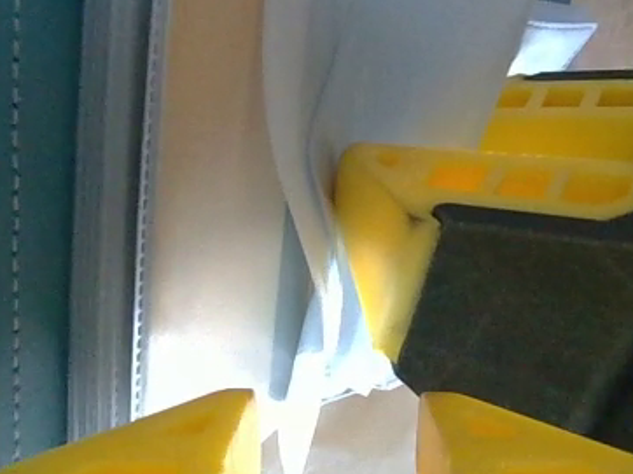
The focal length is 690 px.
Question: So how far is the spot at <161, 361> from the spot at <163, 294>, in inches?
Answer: 0.5in

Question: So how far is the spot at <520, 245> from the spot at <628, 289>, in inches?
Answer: 0.6in

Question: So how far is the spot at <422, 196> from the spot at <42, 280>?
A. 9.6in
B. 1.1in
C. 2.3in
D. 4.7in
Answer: C. 2.3in

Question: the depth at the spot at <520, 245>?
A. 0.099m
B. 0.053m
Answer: A. 0.099m

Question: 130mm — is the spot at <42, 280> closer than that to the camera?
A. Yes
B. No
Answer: A. Yes

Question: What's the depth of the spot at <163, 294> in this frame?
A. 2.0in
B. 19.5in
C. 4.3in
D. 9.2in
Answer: C. 4.3in

